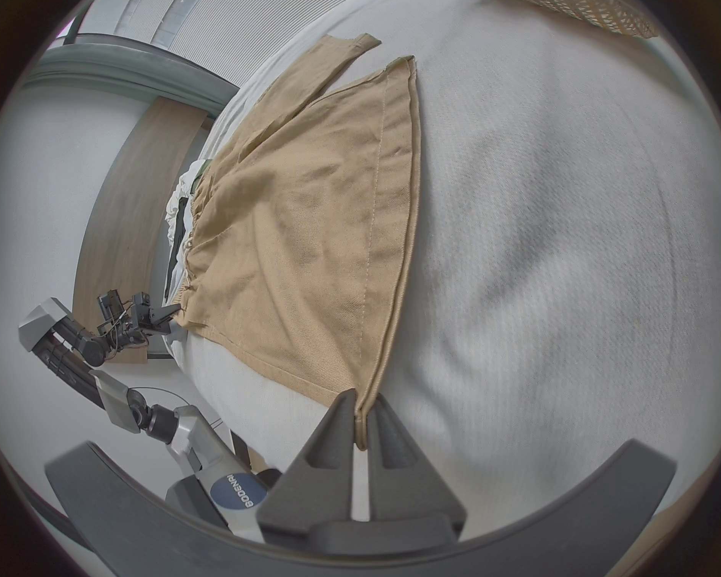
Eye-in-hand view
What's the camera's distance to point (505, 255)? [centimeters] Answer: Around 6.4 centimeters.
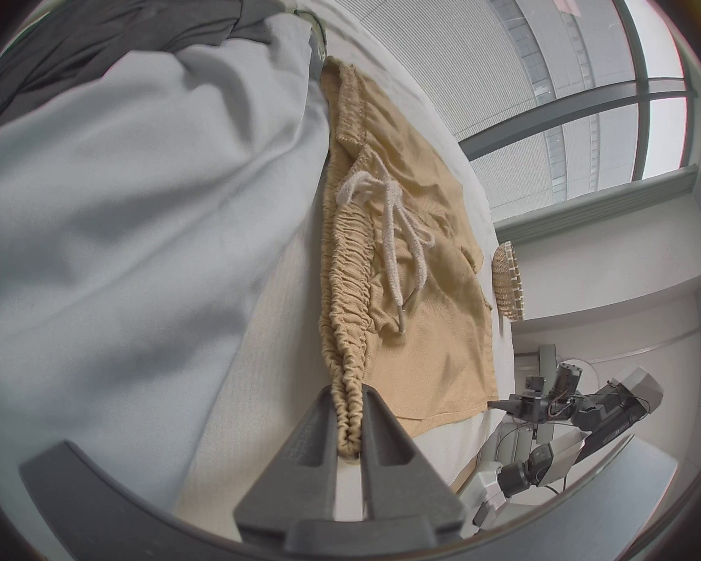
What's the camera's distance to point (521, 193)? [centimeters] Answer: Around 130.3 centimeters.
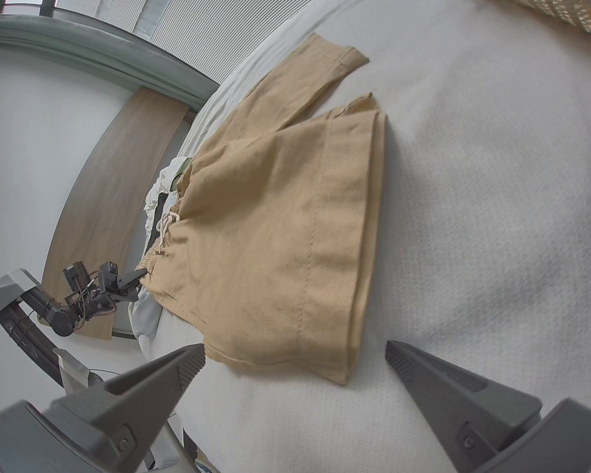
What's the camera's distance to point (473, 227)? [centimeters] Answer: Around 6.6 centimeters.
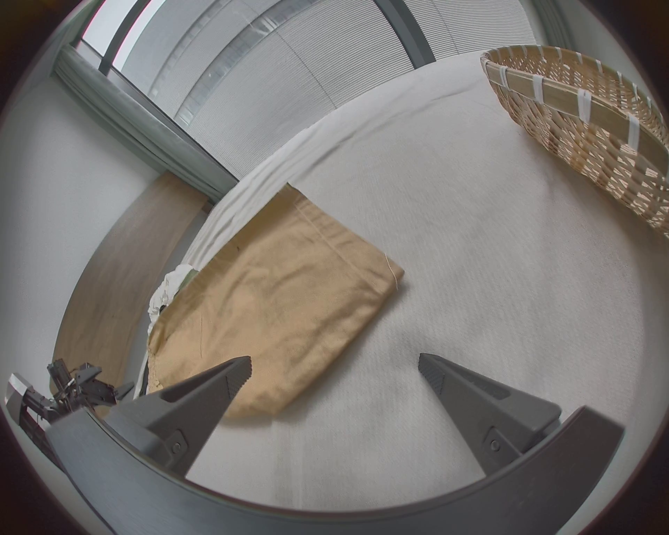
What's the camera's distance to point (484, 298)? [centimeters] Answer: Around 7.8 centimeters.
